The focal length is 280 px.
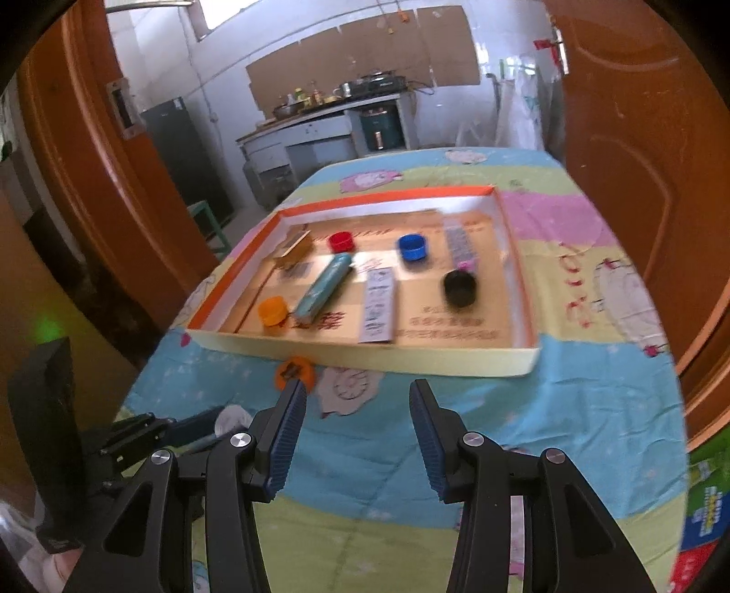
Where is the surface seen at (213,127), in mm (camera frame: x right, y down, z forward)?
(-1455, -1838, 2082)

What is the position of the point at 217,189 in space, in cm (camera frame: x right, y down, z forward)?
(-145.5, -125.6, 242.0)

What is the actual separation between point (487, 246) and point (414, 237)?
0.242ft

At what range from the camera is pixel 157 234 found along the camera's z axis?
0.970 feet

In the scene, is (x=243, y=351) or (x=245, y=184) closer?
(x=243, y=351)

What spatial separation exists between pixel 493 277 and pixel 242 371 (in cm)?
23.4

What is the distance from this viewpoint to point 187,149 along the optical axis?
1.957 m

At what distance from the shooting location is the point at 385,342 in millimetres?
200

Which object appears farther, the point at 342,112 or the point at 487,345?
the point at 342,112

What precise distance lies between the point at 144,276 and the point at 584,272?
504 millimetres

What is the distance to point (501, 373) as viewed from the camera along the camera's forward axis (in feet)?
0.524

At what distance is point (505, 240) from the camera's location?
0.779 feet

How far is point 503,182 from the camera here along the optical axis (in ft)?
1.172

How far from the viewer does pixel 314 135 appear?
1.536m

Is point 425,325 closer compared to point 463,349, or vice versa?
point 463,349

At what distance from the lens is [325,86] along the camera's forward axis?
164.2 centimetres

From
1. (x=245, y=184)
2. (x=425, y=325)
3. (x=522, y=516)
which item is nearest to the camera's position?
(x=522, y=516)

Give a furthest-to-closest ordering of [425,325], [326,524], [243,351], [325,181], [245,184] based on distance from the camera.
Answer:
[245,184]
[325,181]
[243,351]
[425,325]
[326,524]

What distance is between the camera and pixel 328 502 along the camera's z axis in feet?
0.456

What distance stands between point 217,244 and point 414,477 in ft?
7.835

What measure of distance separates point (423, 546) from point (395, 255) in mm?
249

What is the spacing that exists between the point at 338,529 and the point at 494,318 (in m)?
0.180

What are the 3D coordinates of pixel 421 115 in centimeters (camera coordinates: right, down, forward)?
(43.8, -140.2, 161.1)
